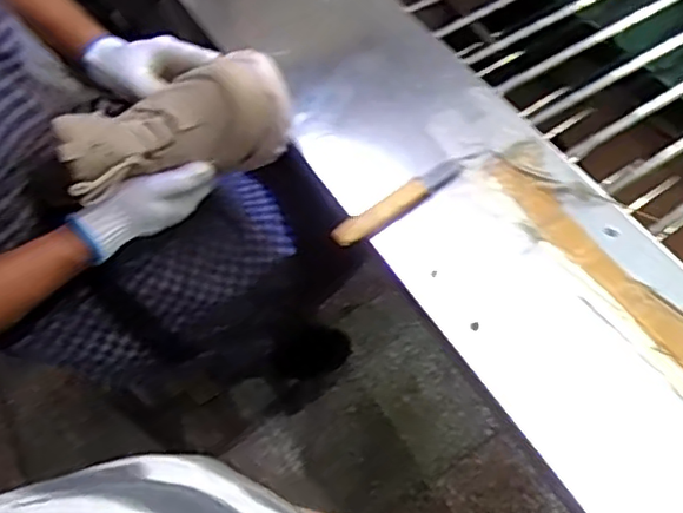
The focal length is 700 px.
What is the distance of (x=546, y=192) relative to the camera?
73.7 centimetres

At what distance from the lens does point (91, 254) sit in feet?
2.557

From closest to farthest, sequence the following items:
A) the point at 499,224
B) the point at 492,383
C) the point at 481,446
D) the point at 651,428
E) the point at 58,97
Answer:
the point at 651,428
the point at 492,383
the point at 499,224
the point at 58,97
the point at 481,446

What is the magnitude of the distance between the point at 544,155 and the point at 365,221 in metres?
0.226

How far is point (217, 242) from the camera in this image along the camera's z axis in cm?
95.9

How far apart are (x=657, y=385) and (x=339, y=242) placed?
0.346 metres

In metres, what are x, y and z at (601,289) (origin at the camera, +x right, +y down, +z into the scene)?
(0.257, 0.034, 0.659)

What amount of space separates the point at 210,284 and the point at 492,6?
1.951 ft

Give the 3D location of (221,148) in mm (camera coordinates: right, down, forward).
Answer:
(-122, -116, 771)

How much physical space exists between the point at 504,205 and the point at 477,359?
17.8 cm

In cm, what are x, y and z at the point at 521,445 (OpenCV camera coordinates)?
(34.7, 36.4, 132.1)

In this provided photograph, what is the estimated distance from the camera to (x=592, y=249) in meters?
0.687

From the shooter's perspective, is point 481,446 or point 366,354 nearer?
point 481,446

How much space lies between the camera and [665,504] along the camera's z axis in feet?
1.814

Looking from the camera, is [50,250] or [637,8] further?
[637,8]

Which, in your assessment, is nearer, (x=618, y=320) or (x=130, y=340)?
(x=618, y=320)

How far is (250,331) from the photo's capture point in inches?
42.10

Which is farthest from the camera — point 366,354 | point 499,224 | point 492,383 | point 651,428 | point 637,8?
point 366,354

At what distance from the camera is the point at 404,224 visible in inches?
29.87

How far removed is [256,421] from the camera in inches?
58.80

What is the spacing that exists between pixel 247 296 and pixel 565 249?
0.448 metres

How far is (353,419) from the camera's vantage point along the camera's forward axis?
1453 mm

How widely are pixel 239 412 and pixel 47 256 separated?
82.3 centimetres
